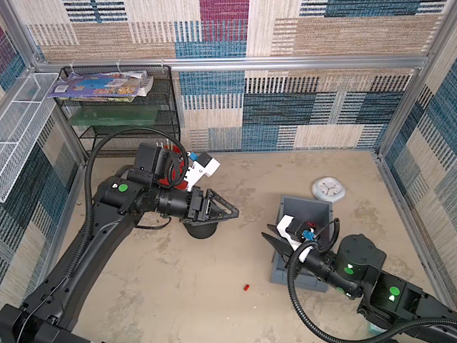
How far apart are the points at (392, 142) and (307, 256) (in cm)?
85.0
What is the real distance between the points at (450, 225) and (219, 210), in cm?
72.0
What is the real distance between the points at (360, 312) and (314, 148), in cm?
84.1
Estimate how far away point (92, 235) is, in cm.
46.8
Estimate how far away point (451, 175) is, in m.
0.905
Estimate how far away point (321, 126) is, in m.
1.187
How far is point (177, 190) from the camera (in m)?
0.609
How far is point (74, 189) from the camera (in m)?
1.196
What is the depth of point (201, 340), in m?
0.809
